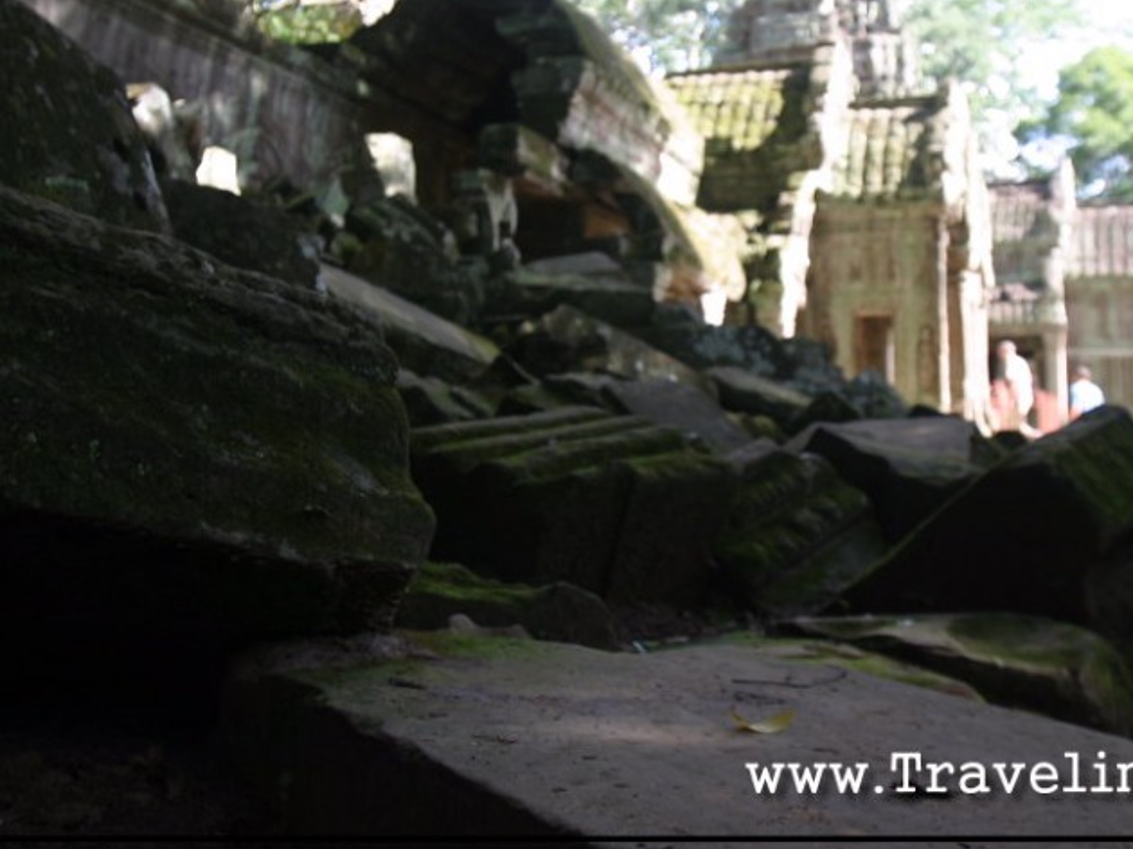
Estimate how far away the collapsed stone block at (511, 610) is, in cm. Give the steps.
Edge pixels: (395, 615), (627, 638)
Physical size: about 38.4 cm
Size in the image = sqrt((627 - 395)^2 + (638 - 615)^2) = 233 px
Focal length: about 1340 px
Depth = focal length * physical size / size in the image = 1340 * 38.4 / 233 = 220.8 cm
